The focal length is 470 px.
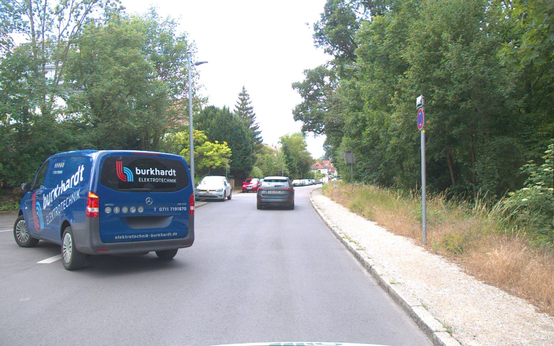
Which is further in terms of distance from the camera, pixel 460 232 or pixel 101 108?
pixel 101 108

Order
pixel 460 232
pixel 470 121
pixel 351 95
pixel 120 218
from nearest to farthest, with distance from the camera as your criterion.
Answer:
pixel 120 218 < pixel 460 232 < pixel 470 121 < pixel 351 95

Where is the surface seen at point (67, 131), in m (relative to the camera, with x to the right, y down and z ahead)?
(-8.89, -1.55, 19.39)

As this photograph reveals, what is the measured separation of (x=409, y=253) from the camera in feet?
27.8

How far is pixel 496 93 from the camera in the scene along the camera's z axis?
41.2ft

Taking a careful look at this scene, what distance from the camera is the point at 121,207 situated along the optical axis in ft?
22.5

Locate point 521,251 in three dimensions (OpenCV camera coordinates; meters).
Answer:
(3.24, 1.05, 6.28)

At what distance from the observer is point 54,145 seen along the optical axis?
60.3 feet

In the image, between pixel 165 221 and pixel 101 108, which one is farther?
pixel 101 108

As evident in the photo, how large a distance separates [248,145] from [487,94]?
130 feet

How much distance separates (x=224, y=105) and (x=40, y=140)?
34.3 m

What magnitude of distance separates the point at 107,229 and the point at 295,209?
15624mm

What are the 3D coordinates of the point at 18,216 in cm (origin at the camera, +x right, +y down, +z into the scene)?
(-943, 160, 1668)

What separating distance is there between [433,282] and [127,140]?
21.9m

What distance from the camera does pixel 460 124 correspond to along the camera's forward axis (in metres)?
15.7

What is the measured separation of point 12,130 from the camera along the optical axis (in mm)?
17431

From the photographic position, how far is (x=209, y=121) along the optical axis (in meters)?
52.1

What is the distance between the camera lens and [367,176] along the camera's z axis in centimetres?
3393

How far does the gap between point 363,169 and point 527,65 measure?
3119cm

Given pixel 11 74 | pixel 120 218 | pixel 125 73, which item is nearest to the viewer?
pixel 120 218

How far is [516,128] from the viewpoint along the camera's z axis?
51.3 ft

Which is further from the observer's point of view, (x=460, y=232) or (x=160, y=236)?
(x=460, y=232)

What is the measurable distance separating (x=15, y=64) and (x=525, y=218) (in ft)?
52.5
